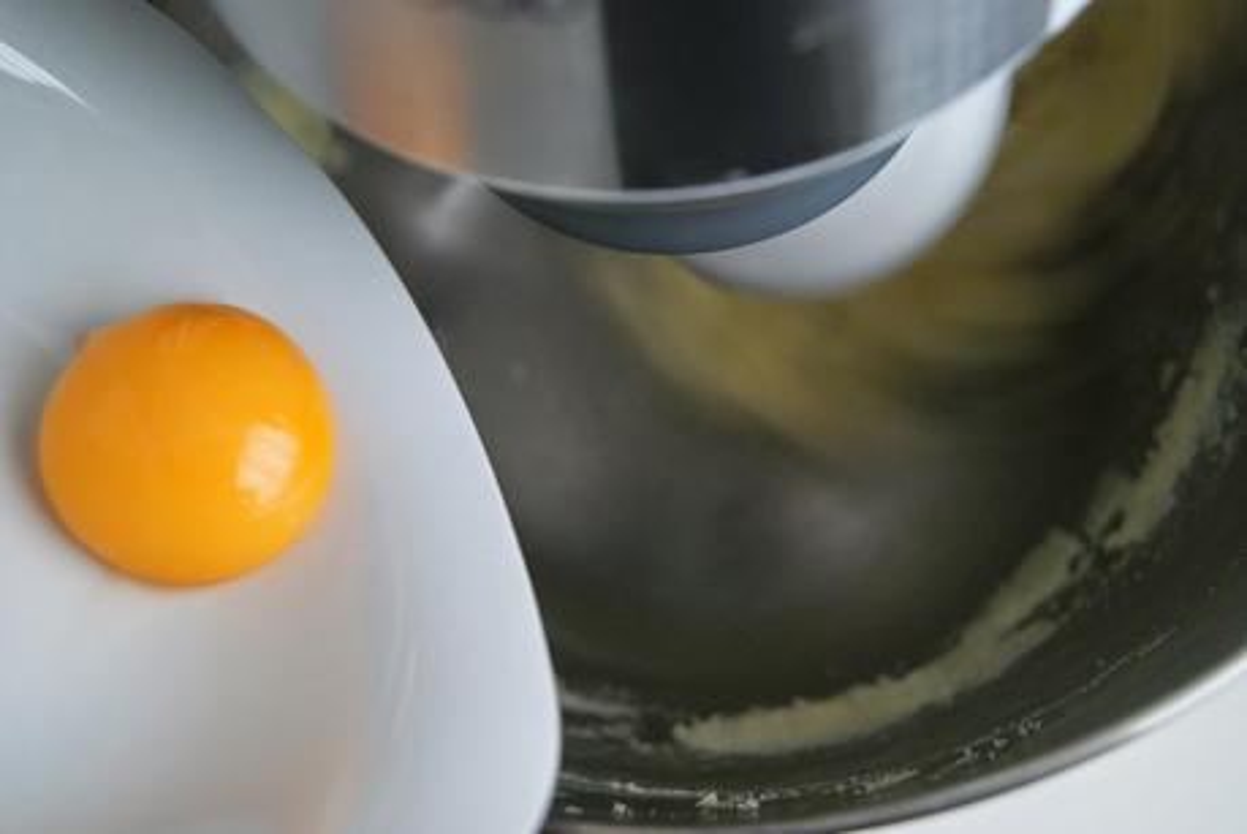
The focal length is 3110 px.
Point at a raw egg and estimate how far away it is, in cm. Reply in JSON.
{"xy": [186, 444], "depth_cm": 42.1}
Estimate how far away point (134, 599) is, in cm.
43.7
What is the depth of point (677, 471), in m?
0.513
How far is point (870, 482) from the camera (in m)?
0.510
